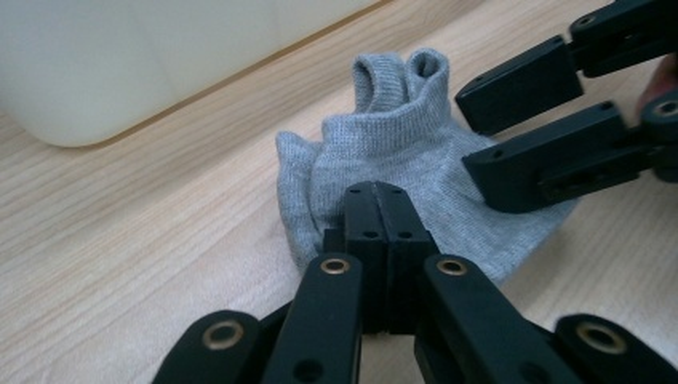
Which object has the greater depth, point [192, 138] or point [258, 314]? Point [192, 138].
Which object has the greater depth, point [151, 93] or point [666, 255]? Point [151, 93].
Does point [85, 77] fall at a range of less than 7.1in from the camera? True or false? True.
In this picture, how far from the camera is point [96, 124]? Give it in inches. Around 5.4in.
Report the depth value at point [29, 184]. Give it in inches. Around 5.4in.
